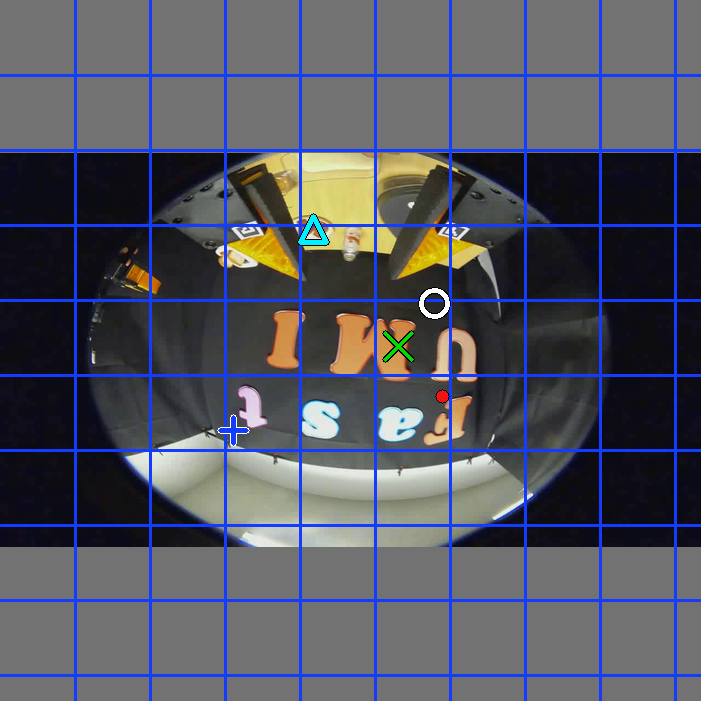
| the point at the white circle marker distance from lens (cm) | 79.1 |
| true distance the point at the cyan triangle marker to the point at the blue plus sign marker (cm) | 130.6 |
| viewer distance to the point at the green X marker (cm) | 77.5 |
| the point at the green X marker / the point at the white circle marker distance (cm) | 32.3 |
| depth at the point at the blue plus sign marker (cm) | 80.3 |
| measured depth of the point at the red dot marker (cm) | 78.9 |
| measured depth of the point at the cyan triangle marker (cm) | 54.4 |
